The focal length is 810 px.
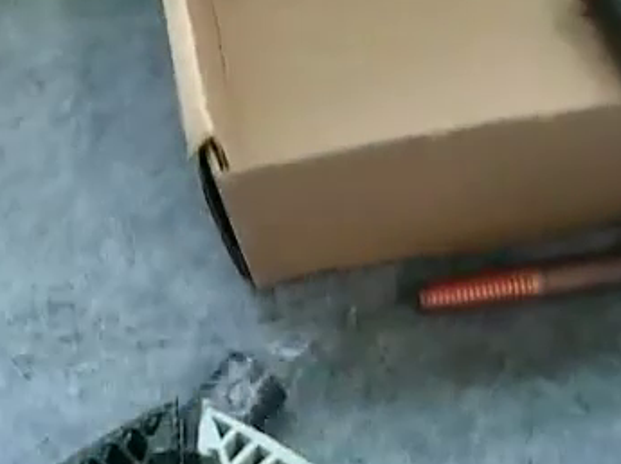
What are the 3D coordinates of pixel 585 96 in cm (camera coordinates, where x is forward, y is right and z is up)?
(23.1, 7.3, 3.6)

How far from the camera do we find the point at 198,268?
22.2cm

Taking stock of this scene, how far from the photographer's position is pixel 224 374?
18.9 cm

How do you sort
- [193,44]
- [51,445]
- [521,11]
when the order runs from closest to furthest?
[193,44], [51,445], [521,11]

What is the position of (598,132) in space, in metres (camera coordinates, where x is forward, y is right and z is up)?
(0.171, 0.057, 0.019)

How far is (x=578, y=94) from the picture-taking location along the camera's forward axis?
23.2cm

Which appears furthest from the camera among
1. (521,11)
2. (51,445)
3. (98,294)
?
(521,11)

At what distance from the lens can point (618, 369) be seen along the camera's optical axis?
0.195 m

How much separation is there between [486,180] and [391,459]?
67mm

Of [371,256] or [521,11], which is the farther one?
[521,11]

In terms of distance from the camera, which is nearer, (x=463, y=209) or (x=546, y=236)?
(x=463, y=209)

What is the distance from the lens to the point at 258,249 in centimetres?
19.3

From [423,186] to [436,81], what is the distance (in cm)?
7.1

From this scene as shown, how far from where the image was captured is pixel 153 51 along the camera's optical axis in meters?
0.267

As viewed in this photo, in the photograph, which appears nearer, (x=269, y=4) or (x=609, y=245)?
(x=609, y=245)

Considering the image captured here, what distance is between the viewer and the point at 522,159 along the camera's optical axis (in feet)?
0.575

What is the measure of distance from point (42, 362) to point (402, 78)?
13.0 cm

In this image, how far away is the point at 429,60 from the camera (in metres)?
0.245

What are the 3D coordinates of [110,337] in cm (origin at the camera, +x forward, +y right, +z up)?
(21.3, -5.4, -2.8)

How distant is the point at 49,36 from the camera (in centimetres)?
27.6

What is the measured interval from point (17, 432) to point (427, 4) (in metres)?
0.171

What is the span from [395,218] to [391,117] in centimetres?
5.5

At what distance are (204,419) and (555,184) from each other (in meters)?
0.103
